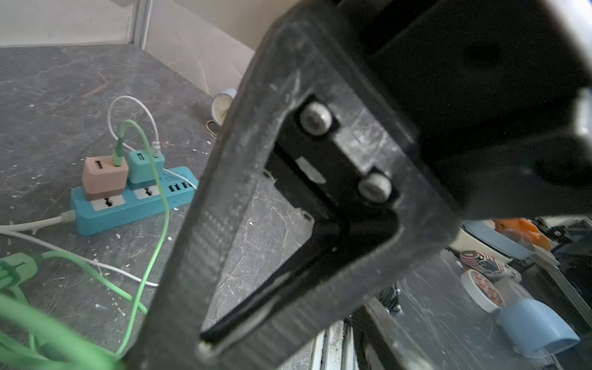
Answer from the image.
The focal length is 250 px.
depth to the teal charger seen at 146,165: 30.8 cm.
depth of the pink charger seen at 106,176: 27.0 cm.
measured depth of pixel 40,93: 37.8 cm.
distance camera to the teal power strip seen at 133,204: 30.8 cm.
